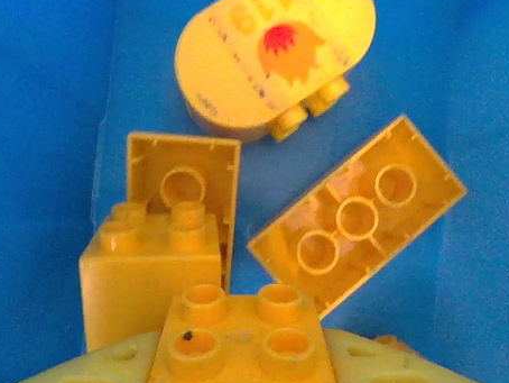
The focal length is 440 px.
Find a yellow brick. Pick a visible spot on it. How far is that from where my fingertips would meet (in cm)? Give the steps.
Where the fingertips would meet: at (241, 355), depth ≈ 9.3 cm
Yellow brick: at (241, 370), depth ≈ 6.7 cm
Ahead = object depth - fingertip depth = 6.7 - 9.3 = -2.6 cm
Right of the fingertips ≈ 0.0 cm
Down from the fingertips ≈ -0.8 cm
Straight-line distance = √(ahead² + right² + down²) = √((-2.6)² + 0.0² + (-0.8)²) = 2.7 cm
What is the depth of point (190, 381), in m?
0.06
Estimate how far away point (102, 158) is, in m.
0.16
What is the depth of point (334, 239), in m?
0.14
